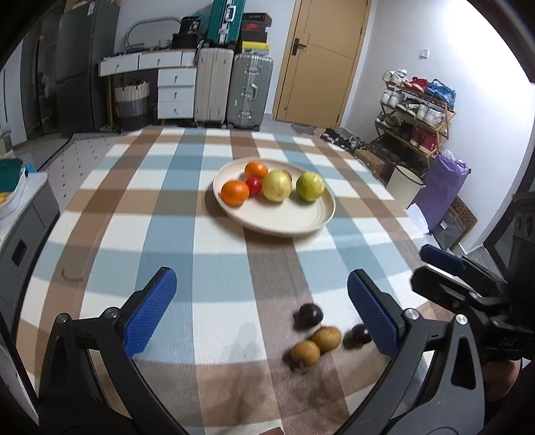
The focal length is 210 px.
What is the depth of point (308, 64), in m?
1.901
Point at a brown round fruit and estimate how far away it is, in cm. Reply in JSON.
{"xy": [305, 352], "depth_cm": 14.5}
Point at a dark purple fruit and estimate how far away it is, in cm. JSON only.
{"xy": [361, 336], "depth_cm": 16.3}
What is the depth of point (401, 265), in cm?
27.4
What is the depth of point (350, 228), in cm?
32.3
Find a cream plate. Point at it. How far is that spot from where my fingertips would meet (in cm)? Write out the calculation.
Where the fingertips would meet: at (261, 263), depth: about 13.1 cm
Cream plate: at (294, 216), depth: about 31.5 cm
Ahead = object depth - fingertip depth = 31.5 - 13.1 = 18.4 cm
Right of the fingertips: about 5.0 cm
Down from the fingertips: about -2.4 cm
Total distance = sqrt(ahead^2 + right^2 + down^2) = sqrt(18.4^2 + 5.0^2 + (-2.4)^2) = 19.2 cm
